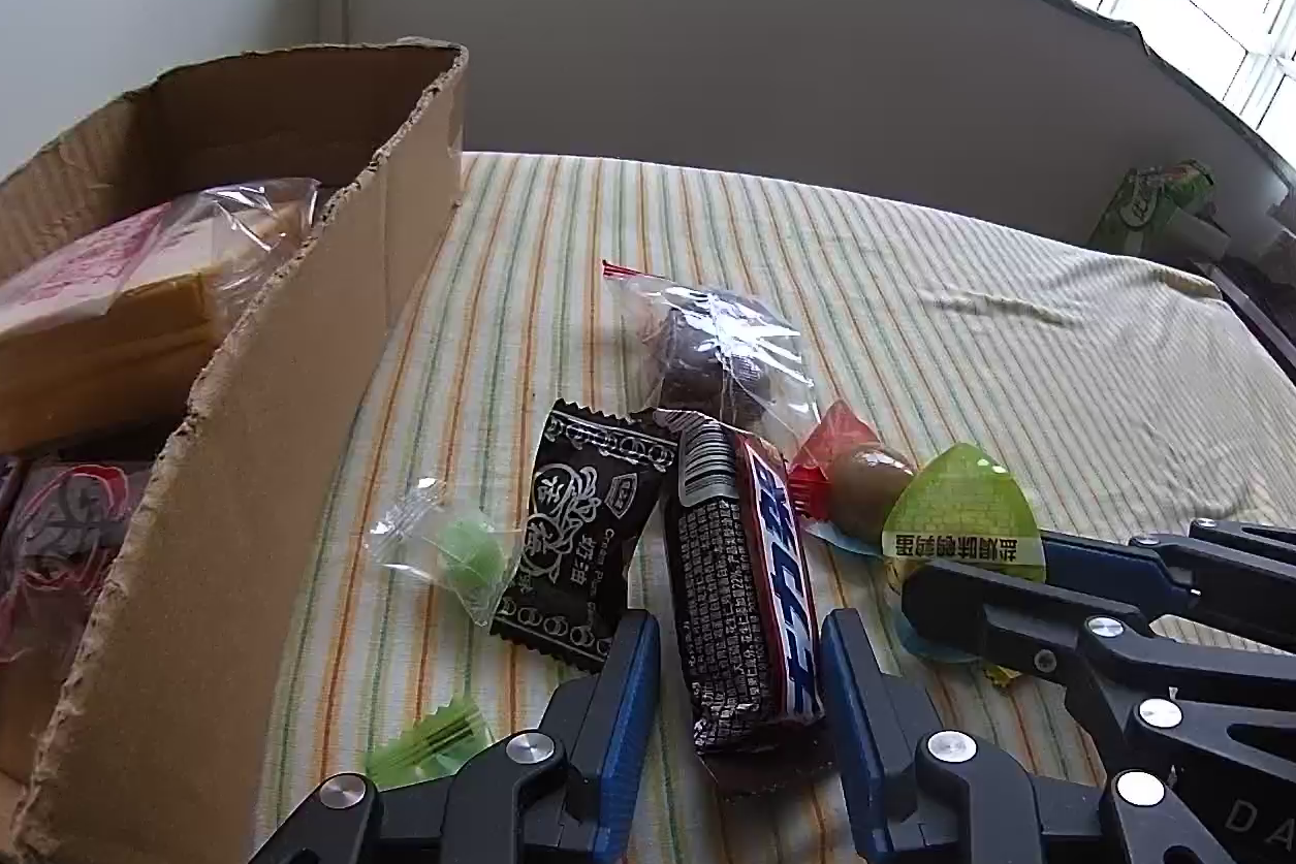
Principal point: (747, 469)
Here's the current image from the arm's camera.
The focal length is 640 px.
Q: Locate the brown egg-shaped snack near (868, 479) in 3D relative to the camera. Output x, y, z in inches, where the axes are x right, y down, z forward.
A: (1.3, 0.2, 6.2)
